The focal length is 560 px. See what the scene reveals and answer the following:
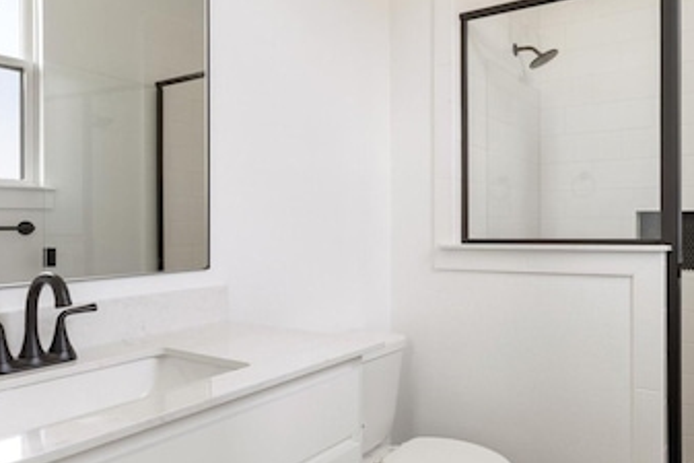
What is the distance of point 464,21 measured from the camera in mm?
2090

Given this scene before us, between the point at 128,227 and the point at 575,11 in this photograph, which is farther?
the point at 575,11

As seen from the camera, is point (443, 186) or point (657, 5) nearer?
point (657, 5)

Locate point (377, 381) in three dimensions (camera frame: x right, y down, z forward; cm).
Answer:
(12, 49, 185)

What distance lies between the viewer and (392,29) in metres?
2.26

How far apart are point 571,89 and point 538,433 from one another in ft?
4.13

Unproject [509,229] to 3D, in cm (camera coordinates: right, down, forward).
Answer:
(63, -1, 205)

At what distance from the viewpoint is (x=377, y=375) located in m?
1.84

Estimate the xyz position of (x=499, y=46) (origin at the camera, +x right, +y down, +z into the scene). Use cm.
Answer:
(61, -73, 211)

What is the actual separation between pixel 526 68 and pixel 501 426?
137 centimetres

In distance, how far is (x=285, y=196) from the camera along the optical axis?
182 cm

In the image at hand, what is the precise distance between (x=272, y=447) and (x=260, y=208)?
2.72 ft

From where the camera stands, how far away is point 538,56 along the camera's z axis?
6.75 ft

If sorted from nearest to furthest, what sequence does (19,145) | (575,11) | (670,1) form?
(19,145) < (670,1) < (575,11)

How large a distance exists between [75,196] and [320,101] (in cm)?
84

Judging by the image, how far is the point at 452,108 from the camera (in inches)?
82.4

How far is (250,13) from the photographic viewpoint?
5.59 feet

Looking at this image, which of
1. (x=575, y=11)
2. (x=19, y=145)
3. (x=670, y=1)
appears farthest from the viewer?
(x=575, y=11)

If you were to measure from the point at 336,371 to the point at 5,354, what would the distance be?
597mm

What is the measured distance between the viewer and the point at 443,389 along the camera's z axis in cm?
213

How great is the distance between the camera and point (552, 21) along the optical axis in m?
1.97

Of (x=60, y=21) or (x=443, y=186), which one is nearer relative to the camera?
(x=60, y=21)

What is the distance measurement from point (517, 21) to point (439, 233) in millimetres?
879
